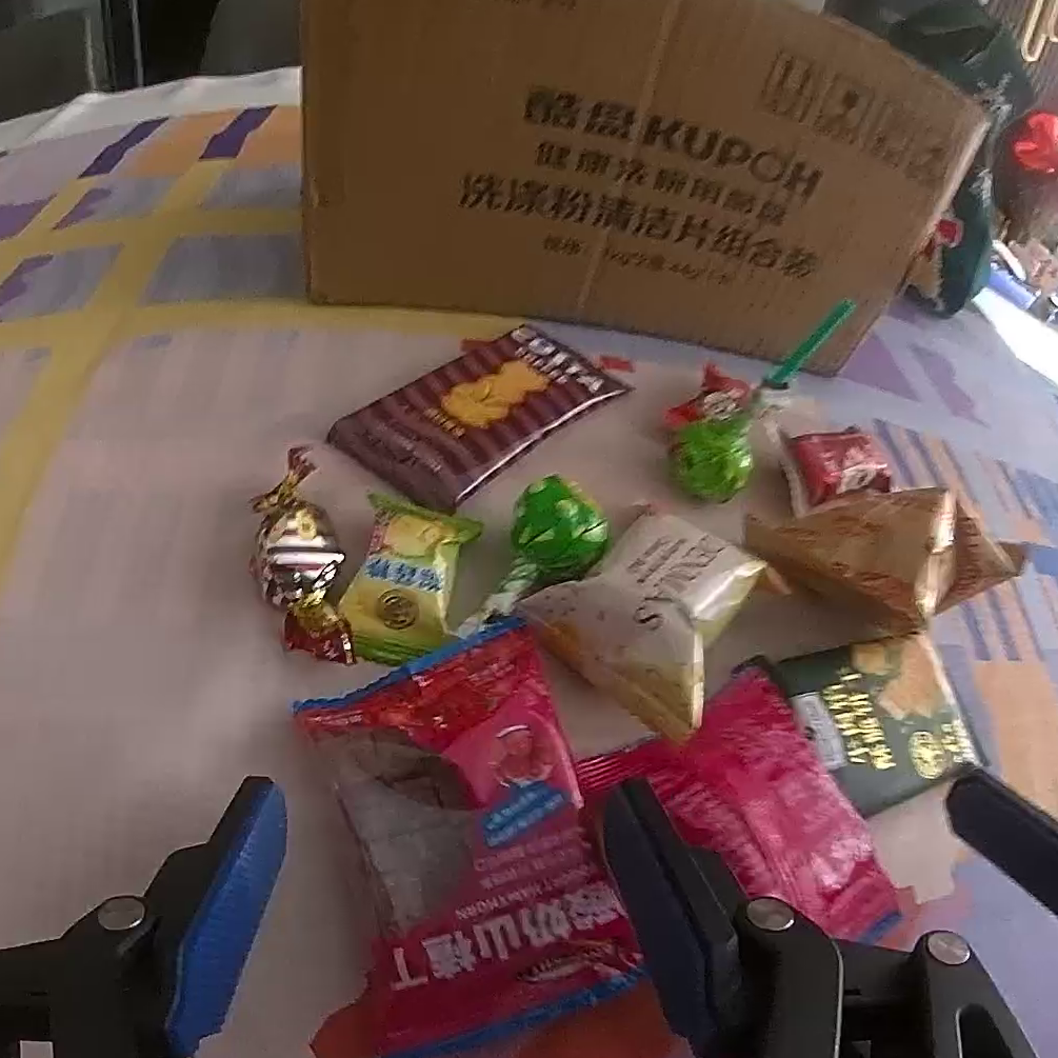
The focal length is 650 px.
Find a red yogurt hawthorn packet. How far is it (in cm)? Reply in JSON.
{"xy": [501, 921], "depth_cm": 11.0}
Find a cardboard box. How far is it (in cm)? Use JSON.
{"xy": [547, 123], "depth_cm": 15.0}
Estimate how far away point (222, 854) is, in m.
0.087
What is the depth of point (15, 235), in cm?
25.0
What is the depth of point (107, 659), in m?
0.142
